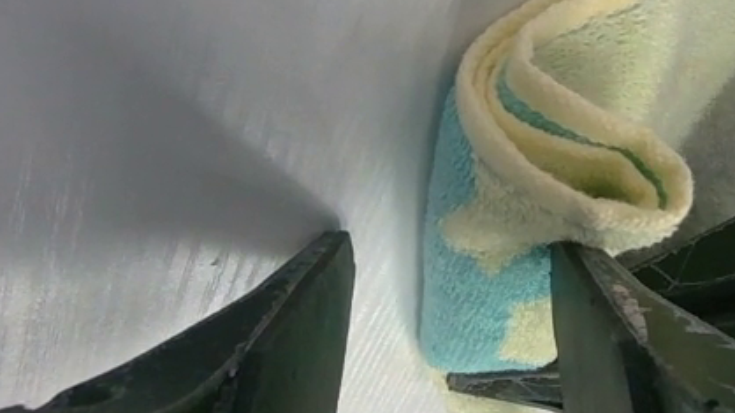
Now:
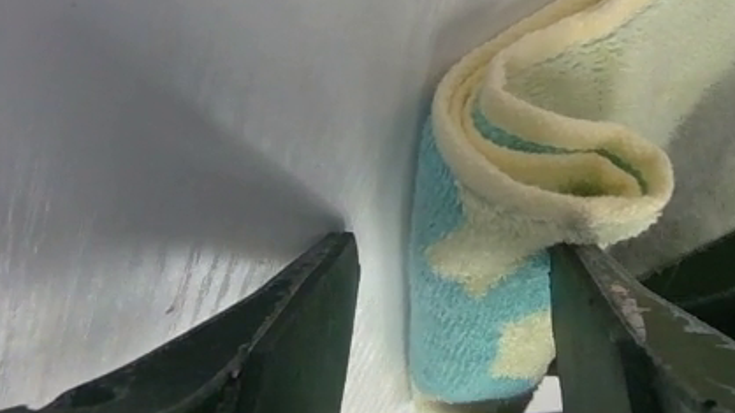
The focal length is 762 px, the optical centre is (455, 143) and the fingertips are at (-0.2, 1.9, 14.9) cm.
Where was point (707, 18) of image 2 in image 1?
out of view
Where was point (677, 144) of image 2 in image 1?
[700, 125]
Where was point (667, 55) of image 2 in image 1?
[691, 29]
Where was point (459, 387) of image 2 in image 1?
[468, 366]
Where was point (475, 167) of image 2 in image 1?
[492, 143]
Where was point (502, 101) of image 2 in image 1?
[527, 74]
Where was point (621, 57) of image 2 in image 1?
[646, 29]
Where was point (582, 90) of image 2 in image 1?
[606, 62]
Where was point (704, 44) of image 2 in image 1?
[728, 20]
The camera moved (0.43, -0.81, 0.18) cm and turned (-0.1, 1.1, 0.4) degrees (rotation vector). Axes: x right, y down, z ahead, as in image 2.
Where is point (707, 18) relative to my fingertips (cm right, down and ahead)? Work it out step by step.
In image 1: out of view, so can't triangulate
Depth: about 16.8 cm
Right of the camera = (x - centre x) * depth / focal length = (707 - 455) * 16.8 / 762 = 5.6 cm
Down from the camera = (y - centre y) * depth / focal length = (18 - 143) * 16.8 / 762 = -2.8 cm
From the fingertips = (right, down, depth) - fingertips = (5.6, -2.8, 16.8) - (-0.2, 1.9, 14.9) = (5.8, -4.7, 1.9) cm
Is that point where the fingertips would close? no
